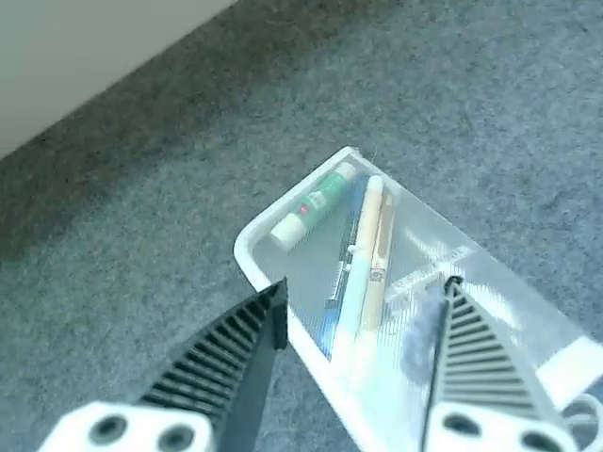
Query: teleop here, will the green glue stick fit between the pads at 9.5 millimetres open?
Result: No
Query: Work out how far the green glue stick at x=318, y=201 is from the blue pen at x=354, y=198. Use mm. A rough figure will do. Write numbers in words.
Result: Twenty-eight millimetres
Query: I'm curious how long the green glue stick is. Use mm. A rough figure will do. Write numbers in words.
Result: Eighty-seven millimetres
